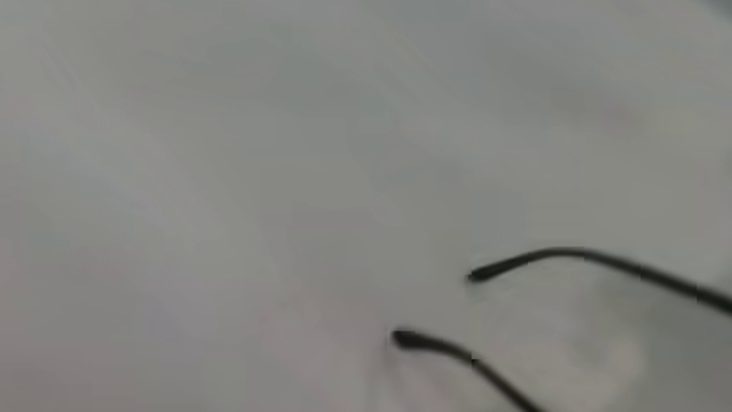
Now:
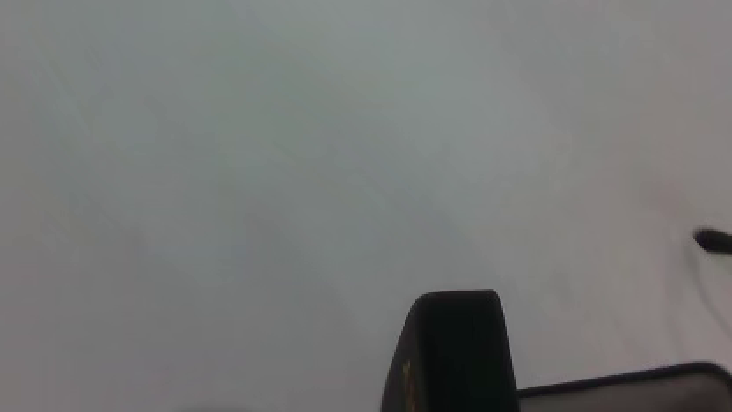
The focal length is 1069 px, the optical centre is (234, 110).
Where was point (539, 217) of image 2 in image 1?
[260, 317]
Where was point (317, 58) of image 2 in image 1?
[68, 177]
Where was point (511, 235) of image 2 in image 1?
[235, 333]
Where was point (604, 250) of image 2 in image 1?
[315, 346]
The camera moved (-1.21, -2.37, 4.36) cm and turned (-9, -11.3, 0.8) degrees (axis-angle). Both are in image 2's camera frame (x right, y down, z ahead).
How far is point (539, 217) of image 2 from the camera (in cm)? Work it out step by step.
Same point in image 1: (260, 317)
Lens distortion: small
With the camera's turn undone = (260, 317) rotated by (9, 11.3, -0.8) degrees = (475, 147)
Parallax in y = 147 − 217 = -70 px
Pixels from centre = 147 − 110 = 37 px
Depth = (focal length × move down − pixels from centre × move ahead) ÷ parallax = (1069 × (-2.37) − 37 × 4.36) ÷ (-70) = (-2533.53 − 161.32) ÷ (-70) = -2694.85 ÷ (-70) = 38.5 cm
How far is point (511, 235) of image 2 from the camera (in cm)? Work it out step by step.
Same point in image 1: (235, 333)
Lens distortion: small
With the camera's turn undone = (235, 333) rotated by (9, 11.3, -0.8) degrees = (449, 163)
Parallax in y = 163 − 235 = -72 px
Pixels from centre = 163 − 110 = 53 px
Depth = (focal length × move down − pixels from centre × move ahead) ÷ parallax = (1069 × (-2.37) − 53 × 4.36) ÷ (-72) = (-2533.53 − 231.08) ÷ (-72) = -2764.61 ÷ (-72) = 38.4 cm
